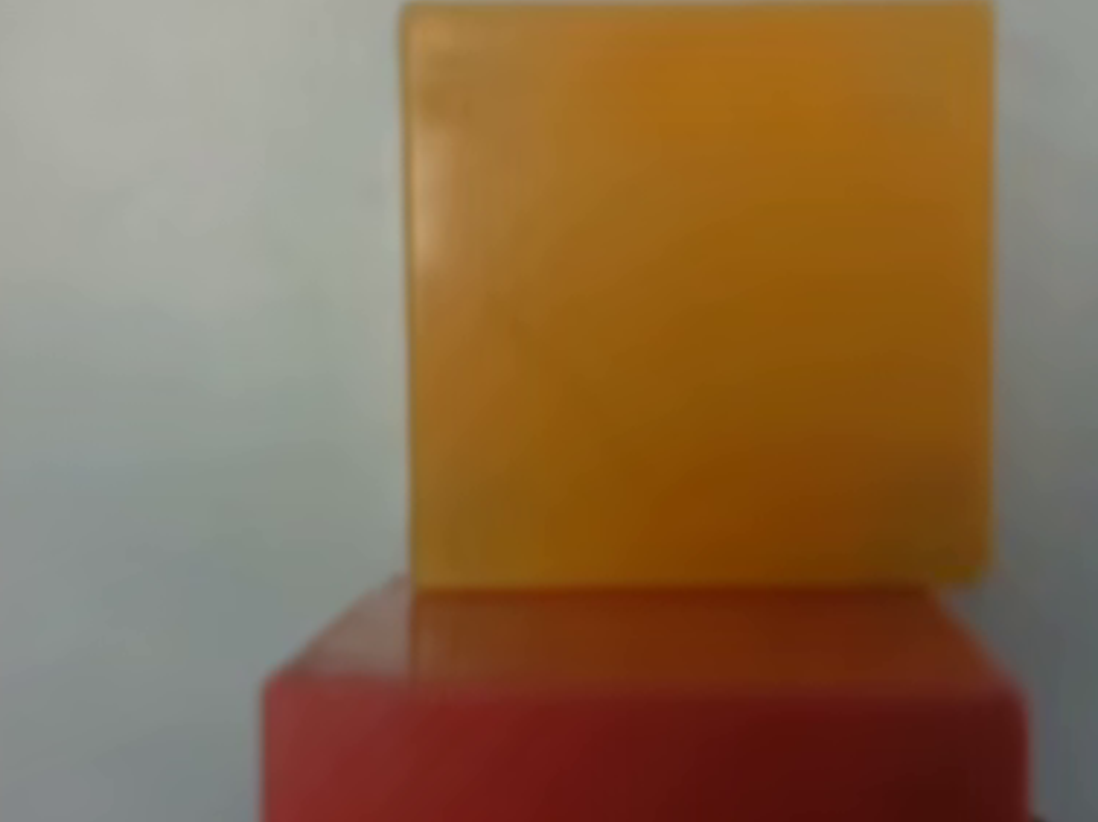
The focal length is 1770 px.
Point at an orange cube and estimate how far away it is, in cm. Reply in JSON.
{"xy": [700, 222], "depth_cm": 11.8}
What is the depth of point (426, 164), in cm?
11.8
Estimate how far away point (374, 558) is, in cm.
15.6
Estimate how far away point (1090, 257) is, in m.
0.158
